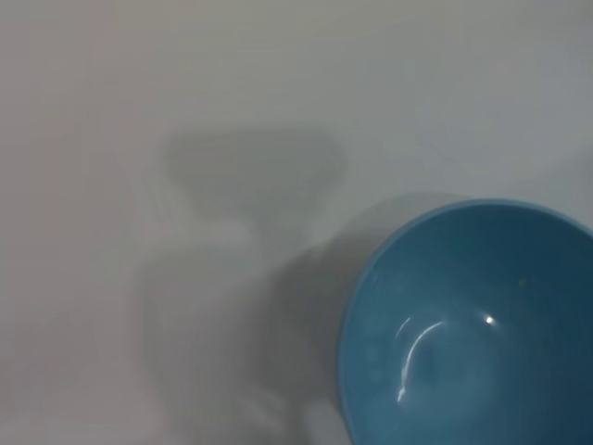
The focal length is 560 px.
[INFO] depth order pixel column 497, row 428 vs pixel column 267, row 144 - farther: pixel column 267, row 144
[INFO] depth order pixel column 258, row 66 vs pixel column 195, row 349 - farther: pixel column 258, row 66
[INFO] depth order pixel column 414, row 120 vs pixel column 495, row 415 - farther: pixel column 414, row 120
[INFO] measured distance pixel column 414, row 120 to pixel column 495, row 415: 171 mm
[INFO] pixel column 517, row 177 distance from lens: 333 mm
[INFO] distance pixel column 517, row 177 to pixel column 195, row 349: 209 mm
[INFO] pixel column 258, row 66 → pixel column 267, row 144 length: 55 mm
